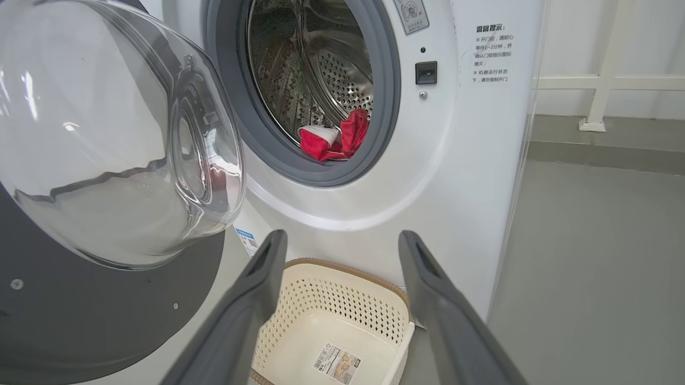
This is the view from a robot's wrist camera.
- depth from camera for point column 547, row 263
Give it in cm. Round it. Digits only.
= 61
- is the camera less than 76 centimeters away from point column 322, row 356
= Yes
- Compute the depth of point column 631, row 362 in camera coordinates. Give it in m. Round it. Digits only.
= 0.43
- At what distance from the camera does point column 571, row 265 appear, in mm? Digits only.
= 597
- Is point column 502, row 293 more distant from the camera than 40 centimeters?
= Yes
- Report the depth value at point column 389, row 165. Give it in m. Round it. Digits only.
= 0.38
